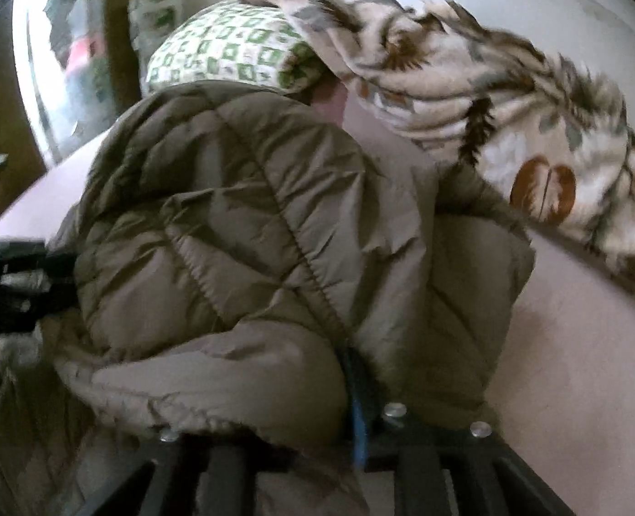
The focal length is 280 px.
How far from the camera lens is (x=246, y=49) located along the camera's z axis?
1.253 feet

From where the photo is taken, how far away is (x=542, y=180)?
0.322 m

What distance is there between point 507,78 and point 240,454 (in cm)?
52.4

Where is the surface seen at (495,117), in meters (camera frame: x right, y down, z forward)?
(0.265, -0.220, 0.324)

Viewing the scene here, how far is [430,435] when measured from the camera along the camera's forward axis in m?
0.060

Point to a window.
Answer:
(69, 67)

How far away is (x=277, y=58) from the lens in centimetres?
37.1

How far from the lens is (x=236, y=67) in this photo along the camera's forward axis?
417mm

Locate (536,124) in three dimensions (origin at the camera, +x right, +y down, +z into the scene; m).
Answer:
(0.332, -0.216, 0.297)

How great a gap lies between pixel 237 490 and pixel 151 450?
0.028 metres

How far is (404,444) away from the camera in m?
0.058

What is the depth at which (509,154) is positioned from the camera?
342 millimetres

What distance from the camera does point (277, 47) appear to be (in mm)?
358

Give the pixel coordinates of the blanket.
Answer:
(521, 131)
